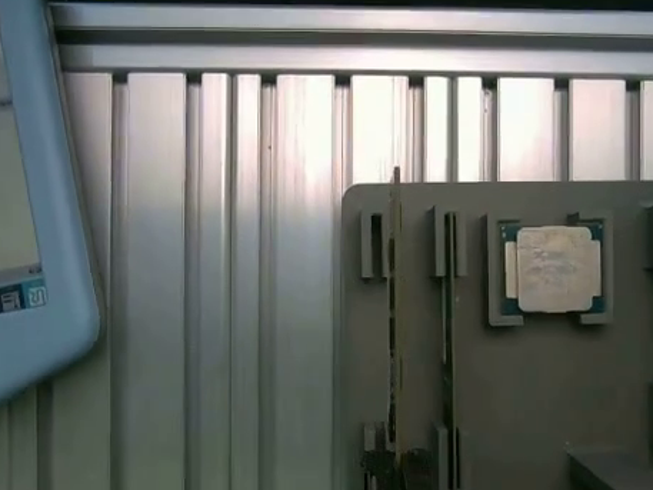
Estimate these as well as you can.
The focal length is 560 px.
<question>For this image, determine the depth of point (609,276). Use cm. Answer in JSON.</question>
<answer>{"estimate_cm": 27.6}</answer>
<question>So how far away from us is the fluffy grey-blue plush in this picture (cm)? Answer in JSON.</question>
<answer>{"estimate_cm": null}</answer>
<question>Please report the distance between the lens and point (219,180). Use cm. Answer in JSON.</question>
<answer>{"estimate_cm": 30.9}</answer>
<question>What is the distance between the camera and the square silver processor chip (cm)? Answer in JSON.</question>
<answer>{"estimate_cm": 27.6}</answer>
